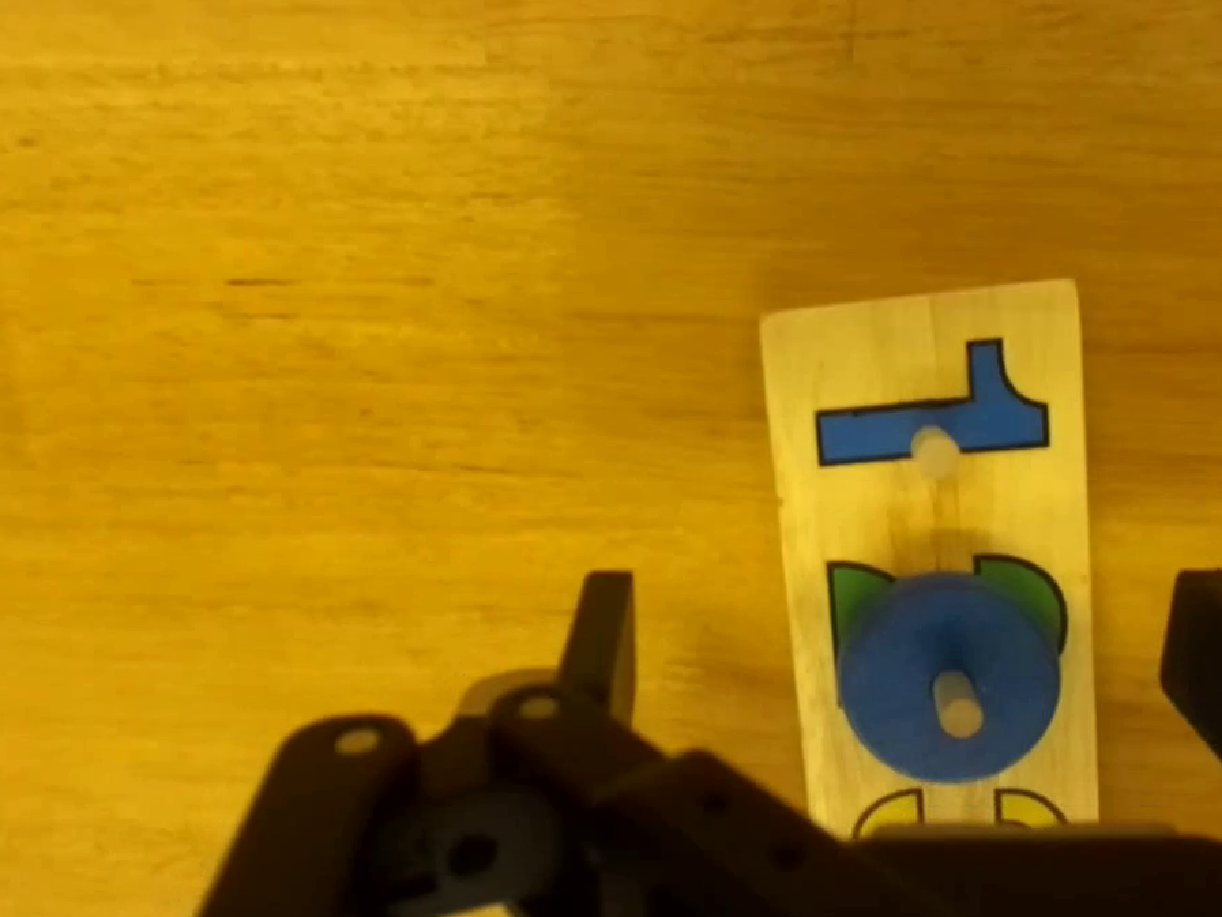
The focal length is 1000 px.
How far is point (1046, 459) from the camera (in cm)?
18.1
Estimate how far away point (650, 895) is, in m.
0.094
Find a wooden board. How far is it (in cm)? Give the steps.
Location: (807, 504)
Opposite edges: (785, 580), (1090, 549)
Size in pixels = √((1090 − 785)² + (580 − 549)²) = 307 px
Physical size ≈ 5.7 cm
Distance from the camera = focal length × physical size / size in pixels = 1000 × 5.7 / 307 = 18.6 cm
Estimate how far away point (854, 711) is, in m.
0.183
